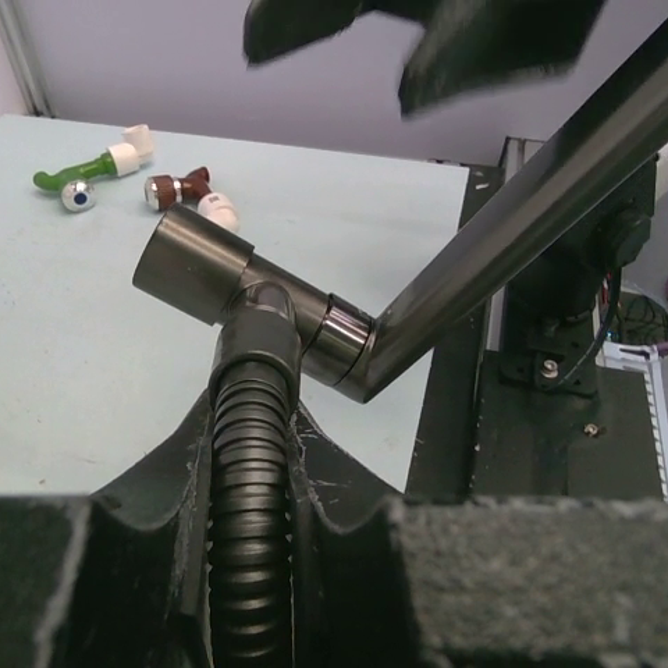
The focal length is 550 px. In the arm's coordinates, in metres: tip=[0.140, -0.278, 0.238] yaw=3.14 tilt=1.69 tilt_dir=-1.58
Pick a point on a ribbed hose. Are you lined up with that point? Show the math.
Ribbed hose: pixel (249, 578)
Where the gripper would land if lowered straight down: (250, 402)
Error right in the image ≈ 0.002 m
Error up in the image ≈ -0.056 m
Image right, in the arm's axes = (cos(yaw), sin(yaw)) = (cos(3.14), sin(3.14)) = (-1.000, 0.002)
Image up, in the arm's axes = (-sin(yaw), cos(yaw)) = (-0.002, -1.000)
Move = error right * image right + error up * image up = 0.002 * (-1.000, 0.002) + (-0.056) * (-0.002, -1.000) = (-0.002, 0.056) m
Goal = tip + move = (0.140, -0.278) + (-0.002, 0.056) = (0.138, -0.222) m
Length of the move = sqrt((-0.002)^2 + 0.056^2) = 0.056 m
Lined up (within 0.02 m)? 0.056 >= 0.02, so no
